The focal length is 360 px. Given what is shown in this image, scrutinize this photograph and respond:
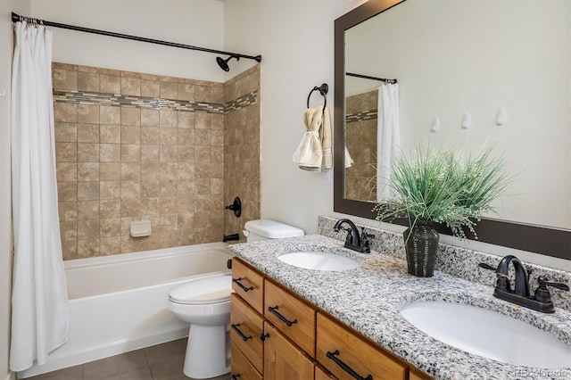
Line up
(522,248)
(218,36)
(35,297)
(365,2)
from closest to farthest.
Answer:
(522,248) < (365,2) < (35,297) < (218,36)

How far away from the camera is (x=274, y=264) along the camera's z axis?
140 centimetres

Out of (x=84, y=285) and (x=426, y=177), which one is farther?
(x=84, y=285)

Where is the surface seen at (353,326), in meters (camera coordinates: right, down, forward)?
(0.18, 0.35, 0.91)

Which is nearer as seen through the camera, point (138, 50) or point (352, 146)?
point (352, 146)

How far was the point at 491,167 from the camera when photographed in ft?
3.95

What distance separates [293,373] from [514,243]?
0.84m

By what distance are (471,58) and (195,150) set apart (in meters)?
2.53

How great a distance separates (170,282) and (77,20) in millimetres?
2170

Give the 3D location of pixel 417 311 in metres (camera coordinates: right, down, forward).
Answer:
(0.40, 0.37, 1.07)

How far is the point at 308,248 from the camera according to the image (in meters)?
1.73

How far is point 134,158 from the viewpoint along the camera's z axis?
304 cm

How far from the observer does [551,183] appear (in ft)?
3.47

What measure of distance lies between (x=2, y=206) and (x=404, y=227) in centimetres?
203

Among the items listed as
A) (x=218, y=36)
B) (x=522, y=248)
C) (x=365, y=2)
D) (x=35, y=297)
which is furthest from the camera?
(x=218, y=36)

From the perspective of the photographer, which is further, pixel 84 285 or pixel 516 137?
pixel 84 285

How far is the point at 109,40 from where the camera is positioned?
9.53 feet

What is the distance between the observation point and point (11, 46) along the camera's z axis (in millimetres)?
2074

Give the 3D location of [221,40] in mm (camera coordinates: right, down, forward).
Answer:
(-616, -1443, 3438)

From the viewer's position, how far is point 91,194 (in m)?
2.89

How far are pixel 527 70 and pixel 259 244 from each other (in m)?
1.24

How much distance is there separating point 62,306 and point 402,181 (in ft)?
7.12

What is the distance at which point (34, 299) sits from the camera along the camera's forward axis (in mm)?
2102
